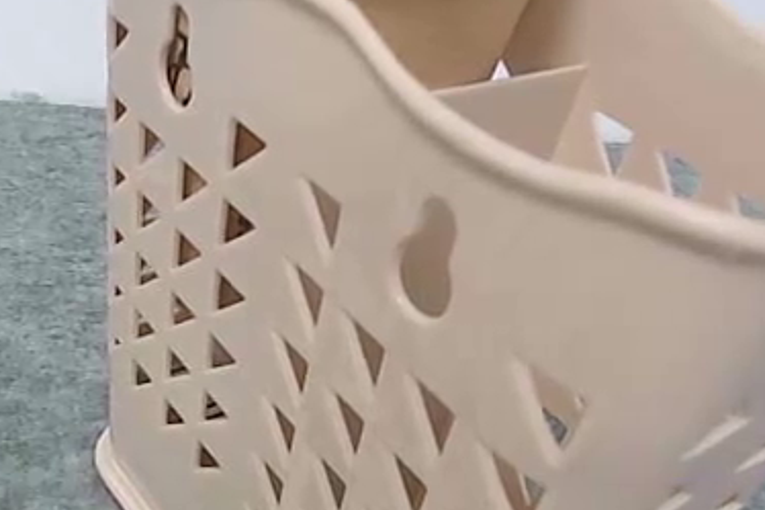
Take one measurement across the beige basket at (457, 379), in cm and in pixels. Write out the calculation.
True span ~ 14.1 cm
Edge pixels: (113, 40), (764, 480)
Span in the image = sqrt((764 - 113)**2 + (480 - 40)**2) = 786 px
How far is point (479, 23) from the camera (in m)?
0.156
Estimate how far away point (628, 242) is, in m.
0.098
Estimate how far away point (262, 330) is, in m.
0.168
